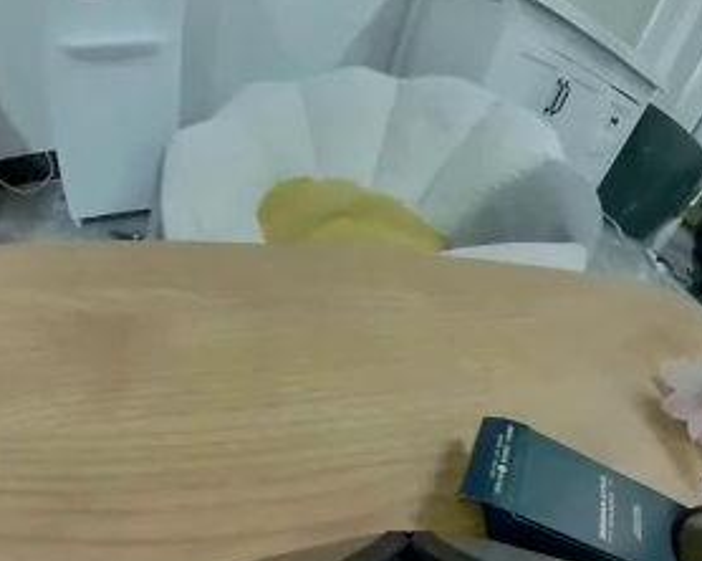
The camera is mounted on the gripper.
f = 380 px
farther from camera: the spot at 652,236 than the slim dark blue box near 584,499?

Yes

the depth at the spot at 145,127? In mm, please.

Around 862 mm.

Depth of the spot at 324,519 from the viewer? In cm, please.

That's 11.2 cm.

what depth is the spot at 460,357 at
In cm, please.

Somewhere near 18.4 cm.

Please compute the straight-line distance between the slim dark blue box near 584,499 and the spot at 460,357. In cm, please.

My estimate is 9.0 cm.

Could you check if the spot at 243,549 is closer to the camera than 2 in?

No

